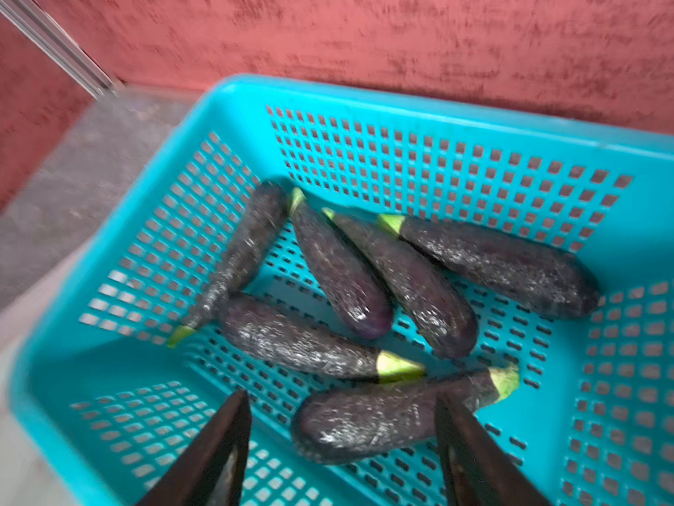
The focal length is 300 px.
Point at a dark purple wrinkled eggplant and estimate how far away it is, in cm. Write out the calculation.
Pixel: (527, 270)
Opposite edges: (477, 283), (502, 232)
Apparent span = √((502 - 477)² + (283 - 232)²) = 57 px
True span ≈ 3.7 cm
Depth = focal length · true span / apparent span = 300 · 3.7 / 57 = 19.5 cm
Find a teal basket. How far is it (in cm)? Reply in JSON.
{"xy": [634, 425], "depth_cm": 14.4}
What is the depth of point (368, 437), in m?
0.184
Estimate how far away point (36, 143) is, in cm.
51.3
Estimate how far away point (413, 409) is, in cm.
18.6
